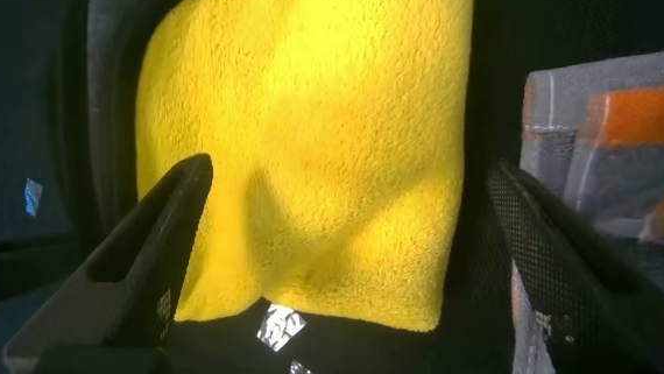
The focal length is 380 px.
Query: Tell me the distance from the camera to the surface at column 281, row 206. Measure in centimetres. Answer in a sentence.
Result: The surface at column 281, row 206 is at a depth of 14.0 centimetres.
Query: nearer the camera? the surface at column 186, row 112 or the grey towel near column 612, row 136
Answer in a sentence.
Result: Depth-wise, of the surface at column 186, row 112 and the grey towel near column 612, row 136, the nearer is the grey towel near column 612, row 136.
Query: How far is the yellow towel near column 310, row 148 from me, looking through this camera? Measure in centimetres. Answer in a sentence.
Result: The estimated depth of the yellow towel near column 310, row 148 from the camera is 13.7 centimetres.
Query: What is the Euclidean distance between the yellow towel near column 310, row 148 and the grey towel near column 612, row 136? Measure in centimetres. Answer in a sentence.
Result: The Euclidean distance from the yellow towel near column 310, row 148 to the grey towel near column 612, row 136 measures 10.2 centimetres.
Query: In this picture, how far from the camera is the surface at column 117, row 304? Measure in centimetres. Answer in a sentence.
Result: From where the picture was taken, the surface at column 117, row 304 is about 6.8 centimetres away.
Query: Depth comparison between the surface at column 184, row 237 and the surface at column 438, row 288: which is farther? Answer in a sentence.
Result: Of the surface at column 184, row 237 and the surface at column 438, row 288, the more distant from the viewpoint is the surface at column 438, row 288.
Query: Looking at this photo, what's the depth of the surface at column 551, row 143? Measure in centimetres. Answer in a sentence.
Result: As far as I can tell, the surface at column 551, row 143 is 13.7 centimetres from the camera.
